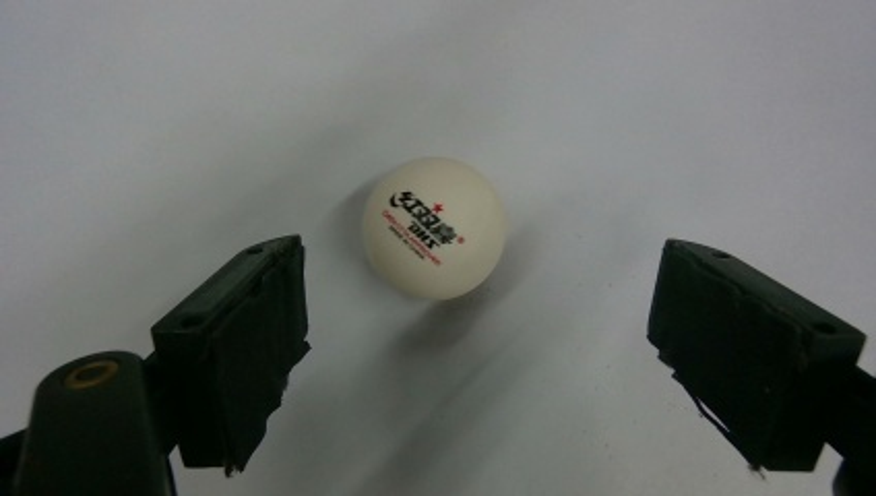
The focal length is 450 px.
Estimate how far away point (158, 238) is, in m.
0.14
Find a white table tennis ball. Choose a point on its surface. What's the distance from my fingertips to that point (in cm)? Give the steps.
Where the fingertips would meet: pixel (476, 278), depth ≈ 11.4 cm
White table tennis ball: pixel (432, 222), depth ≈ 10.5 cm
Ahead = object depth − fingertip depth = 10.5 − 11.4 = -0.9 cm
Right of the fingertips ≈ -1.1 cm
Down from the fingertips ≈ -1.4 cm
Distance = √(ahead² + right² + down²) = √((-0.9)² + (-1.1)² + (-1.4)²) = 2.0 cm
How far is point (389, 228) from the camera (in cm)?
10.8
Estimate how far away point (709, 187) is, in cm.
15.4
